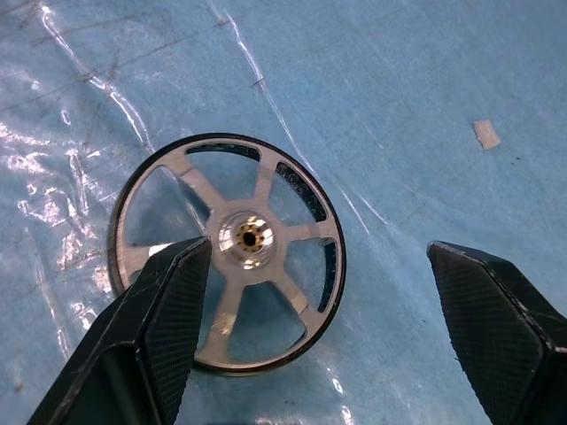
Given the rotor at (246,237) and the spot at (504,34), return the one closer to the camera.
the rotor at (246,237)

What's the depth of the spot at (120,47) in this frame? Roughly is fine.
6 in

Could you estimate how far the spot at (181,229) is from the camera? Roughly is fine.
5 in

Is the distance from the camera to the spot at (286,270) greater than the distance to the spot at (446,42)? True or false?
false

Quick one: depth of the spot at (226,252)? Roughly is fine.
5 in

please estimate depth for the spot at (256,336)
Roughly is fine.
5 in

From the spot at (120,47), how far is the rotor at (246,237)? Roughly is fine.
4 in

